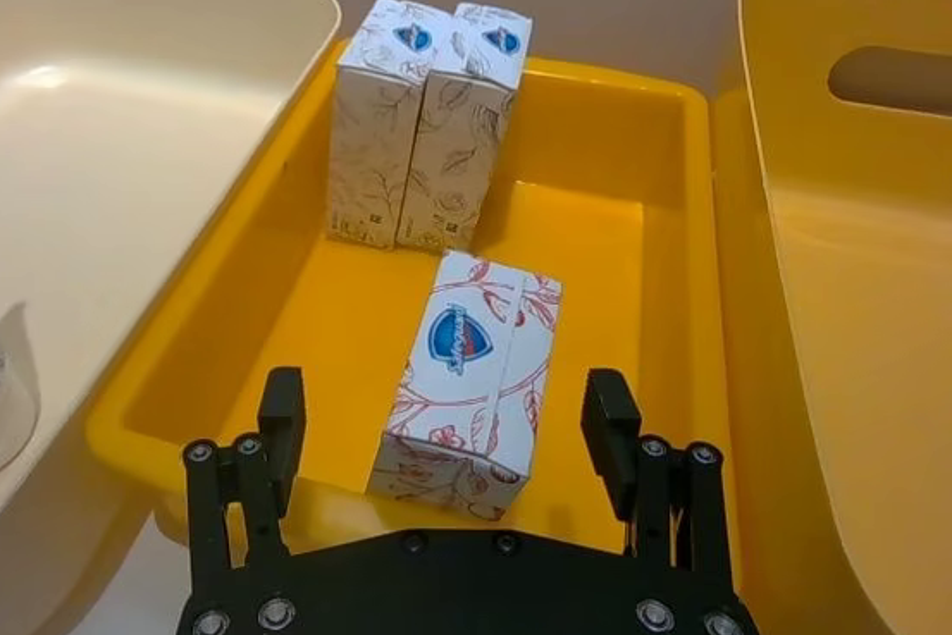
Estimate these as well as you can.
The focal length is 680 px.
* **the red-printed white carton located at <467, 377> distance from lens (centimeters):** 16
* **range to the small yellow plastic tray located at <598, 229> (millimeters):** 347
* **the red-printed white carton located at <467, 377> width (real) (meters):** 0.03
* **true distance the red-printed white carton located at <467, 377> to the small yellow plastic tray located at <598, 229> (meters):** 0.21
